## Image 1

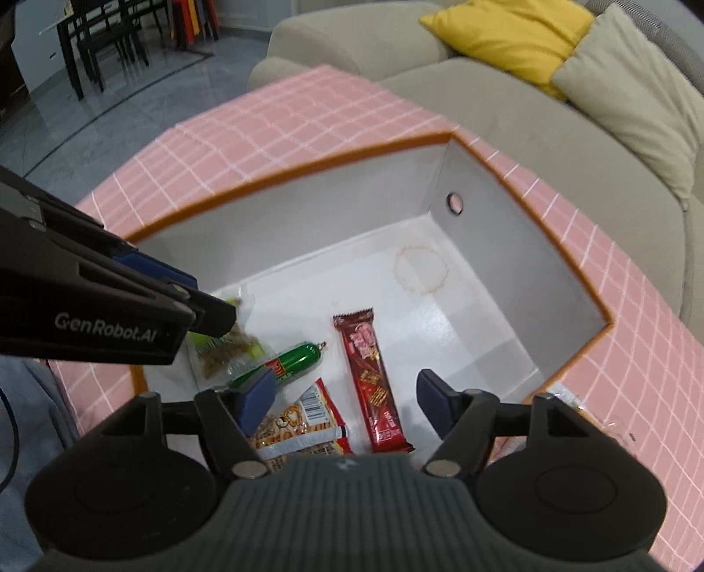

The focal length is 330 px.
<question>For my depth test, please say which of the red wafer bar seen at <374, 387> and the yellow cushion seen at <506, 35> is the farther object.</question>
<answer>yellow cushion</answer>
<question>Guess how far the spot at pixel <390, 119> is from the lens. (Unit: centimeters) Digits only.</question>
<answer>45.7</answer>
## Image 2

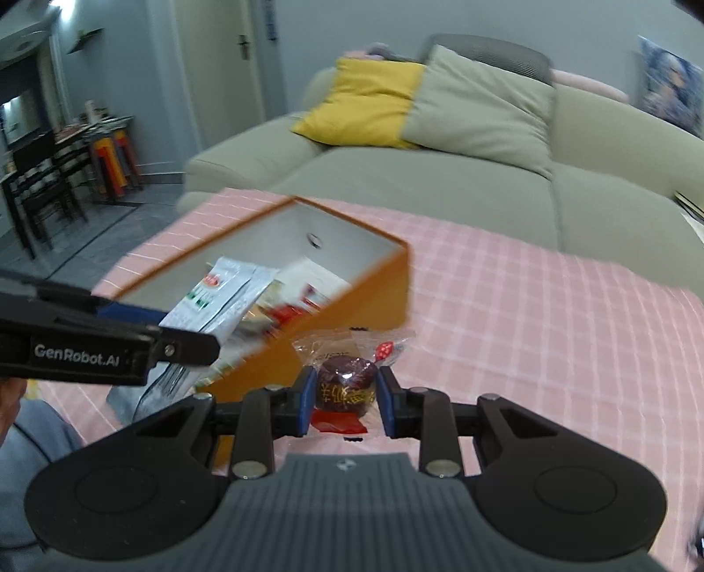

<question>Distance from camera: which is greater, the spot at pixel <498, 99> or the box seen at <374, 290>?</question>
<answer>spot at pixel <498, 99></answer>
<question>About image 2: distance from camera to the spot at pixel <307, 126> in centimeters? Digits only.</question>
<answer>99.2</answer>
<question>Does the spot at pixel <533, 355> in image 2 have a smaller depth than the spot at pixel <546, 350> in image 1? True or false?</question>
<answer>False.</answer>
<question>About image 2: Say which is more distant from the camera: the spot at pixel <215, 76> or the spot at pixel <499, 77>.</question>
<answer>spot at pixel <215, 76></answer>
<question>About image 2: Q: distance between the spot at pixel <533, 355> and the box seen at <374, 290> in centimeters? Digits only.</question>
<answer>21.8</answer>
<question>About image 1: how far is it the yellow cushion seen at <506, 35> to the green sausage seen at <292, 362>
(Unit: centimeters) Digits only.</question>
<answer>86.3</answer>
